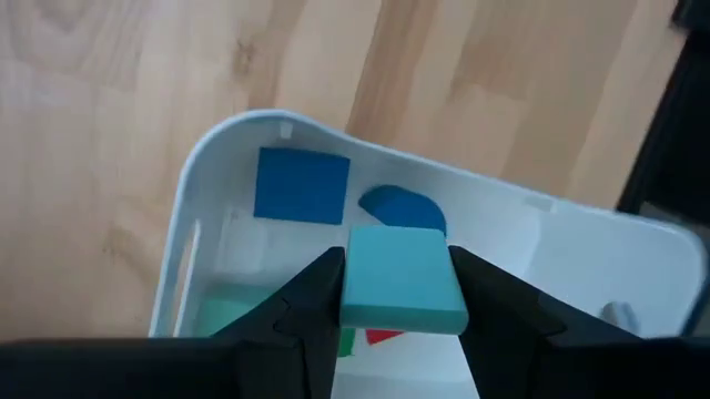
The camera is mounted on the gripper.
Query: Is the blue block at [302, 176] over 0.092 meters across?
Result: No
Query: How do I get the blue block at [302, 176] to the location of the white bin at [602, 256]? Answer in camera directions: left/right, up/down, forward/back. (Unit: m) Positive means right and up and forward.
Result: +0.143, -0.037, +0.016
